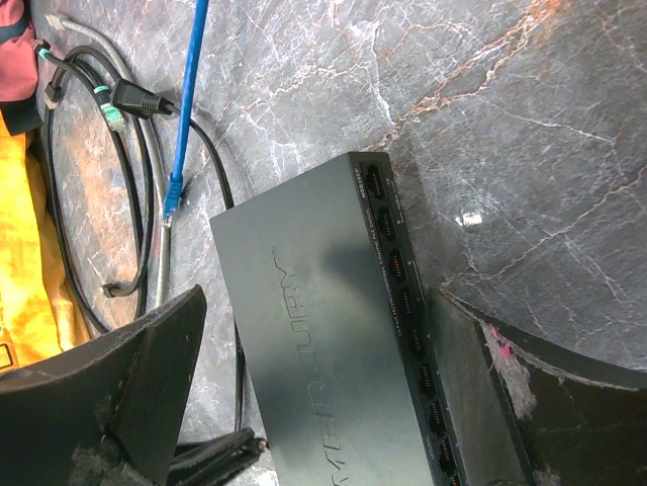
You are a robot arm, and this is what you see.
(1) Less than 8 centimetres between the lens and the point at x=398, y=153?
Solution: No
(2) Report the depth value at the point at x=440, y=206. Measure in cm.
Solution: 14.5 centimetres
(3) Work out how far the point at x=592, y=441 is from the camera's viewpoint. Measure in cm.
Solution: 6.1 centimetres
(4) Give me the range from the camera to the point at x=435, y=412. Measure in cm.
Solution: 14.2 centimetres
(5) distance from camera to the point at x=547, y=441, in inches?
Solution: 2.8 inches
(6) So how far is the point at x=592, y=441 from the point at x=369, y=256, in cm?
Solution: 8.6 centimetres
